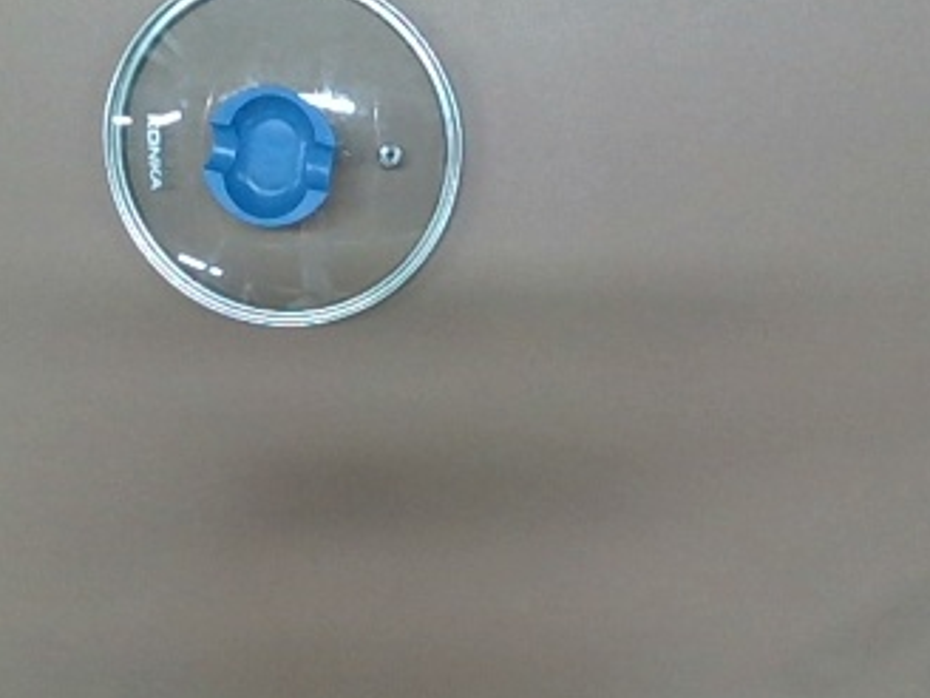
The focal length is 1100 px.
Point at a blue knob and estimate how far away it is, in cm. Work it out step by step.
Pixel: (270, 160)
Edge pixels: (263, 224), (279, 89)
Size in pixels = sqrt((279 - 263)^2 + (224 - 89)^2) = 136 px
True size: about 6.2 cm
Distance from the camera = focal length * true size / size in pixels = 1100 * 6.2 / 136 = 50.1 cm
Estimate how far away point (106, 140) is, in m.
0.525
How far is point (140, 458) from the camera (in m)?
0.579
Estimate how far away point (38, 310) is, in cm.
55.6
